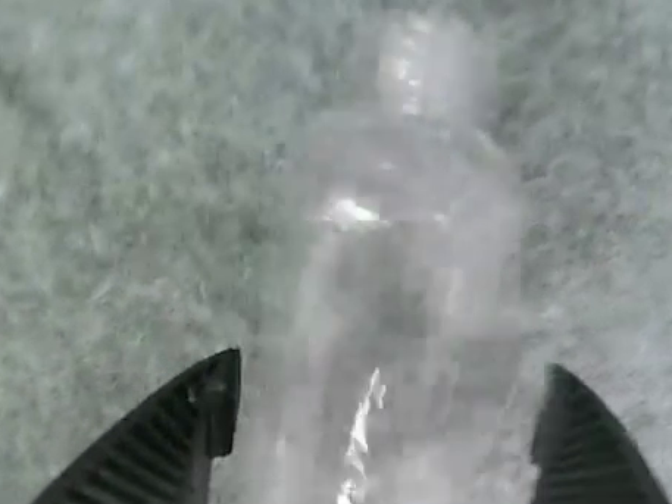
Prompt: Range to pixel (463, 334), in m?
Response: ~0.149 meters.

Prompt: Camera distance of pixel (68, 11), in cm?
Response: ~12.8 centimeters.

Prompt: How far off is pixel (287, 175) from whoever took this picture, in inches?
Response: ~5.5 inches.

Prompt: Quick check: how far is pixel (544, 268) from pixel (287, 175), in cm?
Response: ~6.3 centimeters.

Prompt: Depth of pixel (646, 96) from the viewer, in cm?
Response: ~14.9 centimeters.

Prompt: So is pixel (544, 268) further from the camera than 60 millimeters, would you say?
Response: Yes.

